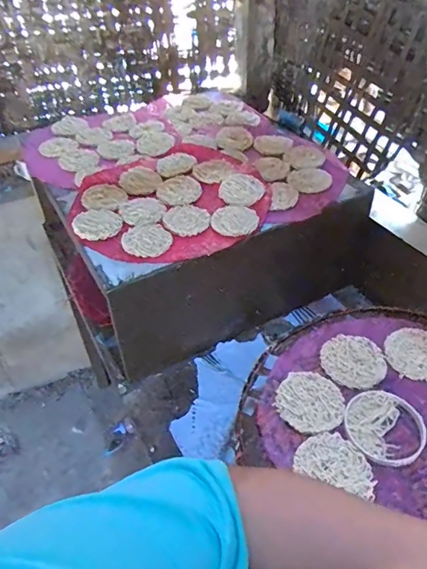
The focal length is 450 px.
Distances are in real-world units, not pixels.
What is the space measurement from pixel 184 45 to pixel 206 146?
1.725 ft

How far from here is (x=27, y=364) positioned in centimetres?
157.8

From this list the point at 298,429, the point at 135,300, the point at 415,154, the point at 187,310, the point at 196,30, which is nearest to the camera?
the point at 298,429

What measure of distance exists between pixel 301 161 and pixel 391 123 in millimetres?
228

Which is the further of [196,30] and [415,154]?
[196,30]

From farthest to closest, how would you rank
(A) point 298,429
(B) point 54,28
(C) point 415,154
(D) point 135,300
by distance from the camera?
(B) point 54,28
(C) point 415,154
(D) point 135,300
(A) point 298,429

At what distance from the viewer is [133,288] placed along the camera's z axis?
0.68 meters

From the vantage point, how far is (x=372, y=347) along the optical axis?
0.59 m

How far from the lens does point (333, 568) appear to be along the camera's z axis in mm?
313

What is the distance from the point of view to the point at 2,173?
125.7cm

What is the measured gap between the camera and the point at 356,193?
0.83 metres

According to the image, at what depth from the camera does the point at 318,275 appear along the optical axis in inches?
34.83

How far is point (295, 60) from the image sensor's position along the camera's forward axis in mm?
1300

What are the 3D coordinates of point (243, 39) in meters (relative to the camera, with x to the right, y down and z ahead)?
(0.086, -0.697, 1.274)

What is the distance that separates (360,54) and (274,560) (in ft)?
3.43

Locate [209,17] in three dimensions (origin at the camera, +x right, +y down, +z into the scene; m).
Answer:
(-0.012, -0.754, 1.267)

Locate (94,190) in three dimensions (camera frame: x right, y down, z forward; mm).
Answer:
(-218, -171, 819)

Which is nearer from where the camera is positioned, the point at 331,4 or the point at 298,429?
the point at 298,429

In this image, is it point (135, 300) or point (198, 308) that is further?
point (198, 308)

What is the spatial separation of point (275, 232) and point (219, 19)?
2.731 feet

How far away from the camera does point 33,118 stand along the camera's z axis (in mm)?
1239

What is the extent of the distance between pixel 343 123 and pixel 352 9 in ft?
0.79

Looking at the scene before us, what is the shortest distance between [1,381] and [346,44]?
1.49m
